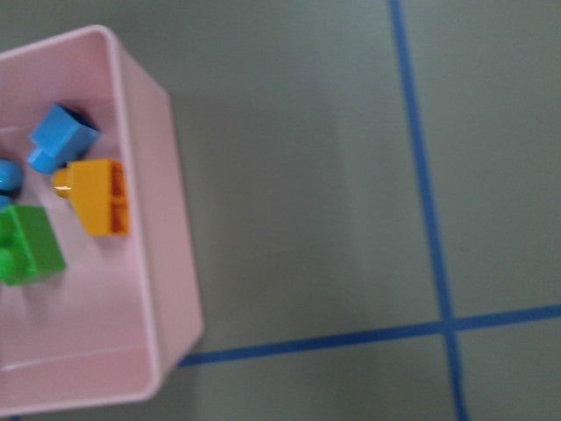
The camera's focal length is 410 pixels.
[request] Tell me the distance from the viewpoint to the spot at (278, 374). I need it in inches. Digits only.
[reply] 13.2
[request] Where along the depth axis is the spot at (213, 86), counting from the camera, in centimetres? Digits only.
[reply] 35.4
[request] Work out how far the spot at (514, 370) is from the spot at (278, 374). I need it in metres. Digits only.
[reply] 0.182
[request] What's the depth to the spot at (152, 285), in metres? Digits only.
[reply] 0.256
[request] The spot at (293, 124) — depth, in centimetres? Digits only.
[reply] 34.1
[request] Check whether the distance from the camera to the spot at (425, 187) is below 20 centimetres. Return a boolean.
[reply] false
